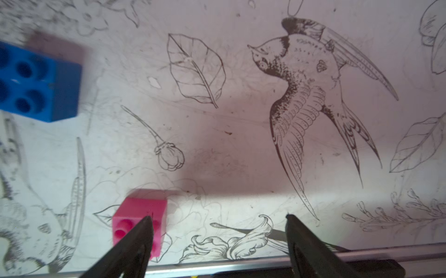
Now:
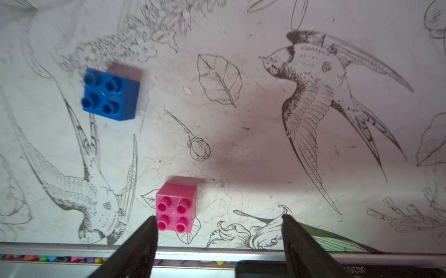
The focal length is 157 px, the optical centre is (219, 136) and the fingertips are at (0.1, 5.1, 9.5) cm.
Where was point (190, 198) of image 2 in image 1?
[159, 213]
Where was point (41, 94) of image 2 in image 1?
out of view
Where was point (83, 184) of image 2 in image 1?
[4, 203]
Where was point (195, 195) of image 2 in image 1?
[165, 210]
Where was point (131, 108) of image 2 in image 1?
[70, 102]
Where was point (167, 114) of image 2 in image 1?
[125, 112]
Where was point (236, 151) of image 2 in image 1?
[216, 159]
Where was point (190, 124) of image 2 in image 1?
[158, 127]
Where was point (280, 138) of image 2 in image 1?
[266, 145]
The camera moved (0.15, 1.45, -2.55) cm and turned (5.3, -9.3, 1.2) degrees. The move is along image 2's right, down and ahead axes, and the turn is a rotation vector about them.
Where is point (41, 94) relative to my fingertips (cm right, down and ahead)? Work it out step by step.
Match in image 1: out of view, so can't triangulate
Depth ≈ 14.3 cm
Right of the camera ≈ -16.3 cm
Down from the camera ≈ -3.5 cm
From the fingertips = (right, down, depth) − fingertips = (-16.3, -3.5, 14.3) − (0.1, 5.1, 9.5) = (-16.4, -8.6, 4.8) cm
Would the fingertips close on that exact spot? no
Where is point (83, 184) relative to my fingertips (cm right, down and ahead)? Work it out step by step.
Match in image 1: (4, 203)
Lens distortion: small
Without the rotation = (4, 203) rotated by (-5.3, 9.3, -1.2) degrees = (59, 211)
Shift in y = 211 − 184 = 27 px
Pixels from centre = 211 − 136 = 75 px
Depth = (focal length × move down − pixels from centre × move ahead) ÷ shift = (157 × 1.45 − 75 × (-2.55)) ÷ 27 = (227.65 − (-191.25)) ÷ 27 = 418.9 ÷ 27 = 15.5 cm
Right of the camera ≈ -13.4 cm
Down from the camera ≈ 4.5 cm
From the fingertips = (right, down, depth) − fingertips = (-13.4, 4.5, 15.5) − (0.1, 5.1, 9.5) = (-13.5, -0.6, 6.0) cm
Would the fingertips close on that exact spot? no
